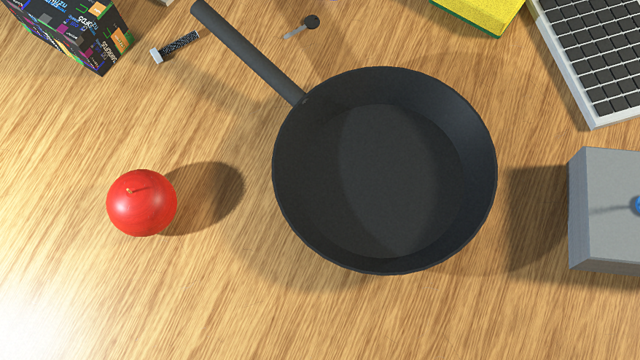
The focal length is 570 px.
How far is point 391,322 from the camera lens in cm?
59.4

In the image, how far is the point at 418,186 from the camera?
64.1 cm

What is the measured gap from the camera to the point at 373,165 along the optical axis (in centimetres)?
65.1

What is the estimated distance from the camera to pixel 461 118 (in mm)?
639

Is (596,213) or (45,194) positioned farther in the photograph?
(45,194)

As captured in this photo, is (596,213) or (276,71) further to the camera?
(276,71)

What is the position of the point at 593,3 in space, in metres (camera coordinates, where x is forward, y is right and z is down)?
(0.700, 0.335, -0.216)

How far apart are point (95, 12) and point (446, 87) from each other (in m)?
0.406

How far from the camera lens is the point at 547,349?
0.578 meters

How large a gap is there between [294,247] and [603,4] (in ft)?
1.571

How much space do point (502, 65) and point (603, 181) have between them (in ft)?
0.630

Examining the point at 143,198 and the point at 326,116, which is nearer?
the point at 143,198

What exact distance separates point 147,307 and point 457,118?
1.304 ft

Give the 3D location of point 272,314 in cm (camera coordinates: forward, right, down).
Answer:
(60.2, -5.0, 14.2)

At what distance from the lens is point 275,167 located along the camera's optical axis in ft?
2.010

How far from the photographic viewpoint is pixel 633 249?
1.825 ft

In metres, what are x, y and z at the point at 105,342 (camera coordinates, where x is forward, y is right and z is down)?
(0.599, -0.225, 0.171)

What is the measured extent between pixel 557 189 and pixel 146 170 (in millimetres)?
450

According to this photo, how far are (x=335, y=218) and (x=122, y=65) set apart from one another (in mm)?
335

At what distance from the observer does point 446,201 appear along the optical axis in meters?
0.633

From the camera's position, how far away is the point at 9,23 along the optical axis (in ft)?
2.448
